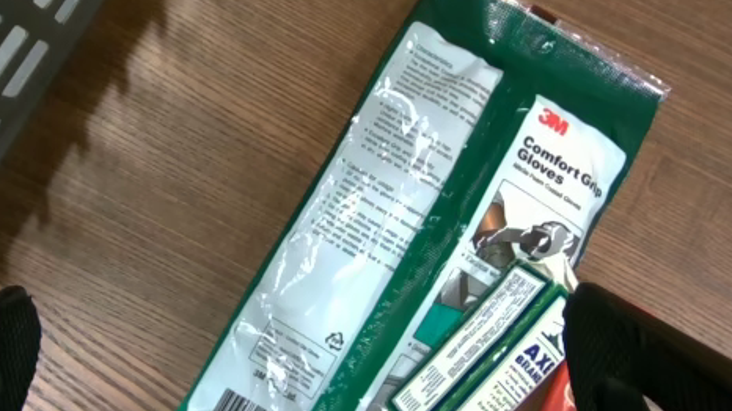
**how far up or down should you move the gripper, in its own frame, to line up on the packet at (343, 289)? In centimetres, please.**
It's 9.3 cm down.

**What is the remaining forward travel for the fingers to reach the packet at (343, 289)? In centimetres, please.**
Roughly 10.6 cm ahead of the tips.

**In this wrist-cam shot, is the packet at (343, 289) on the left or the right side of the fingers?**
Should be right.

